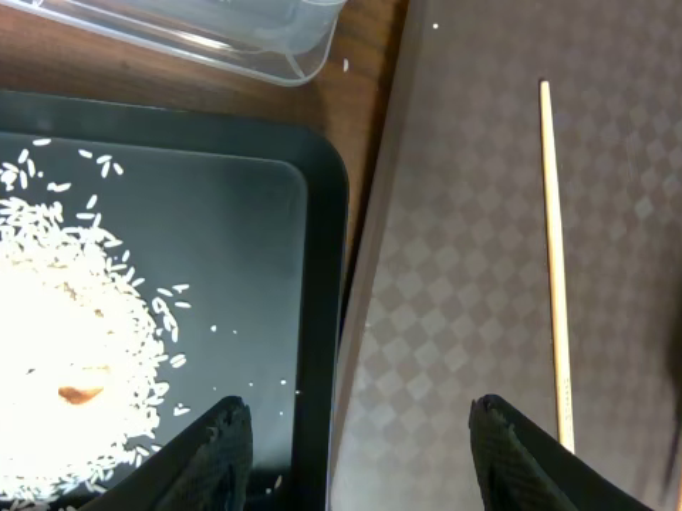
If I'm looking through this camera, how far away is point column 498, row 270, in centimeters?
25.2 centimeters.

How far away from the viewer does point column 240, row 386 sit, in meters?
0.223 meters.

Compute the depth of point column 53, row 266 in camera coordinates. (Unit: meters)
0.197 meters.

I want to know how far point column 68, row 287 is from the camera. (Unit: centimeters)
19.9 centimeters.

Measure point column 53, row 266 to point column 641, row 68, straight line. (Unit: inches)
12.9 inches.

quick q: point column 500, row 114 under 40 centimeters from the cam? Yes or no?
Yes.

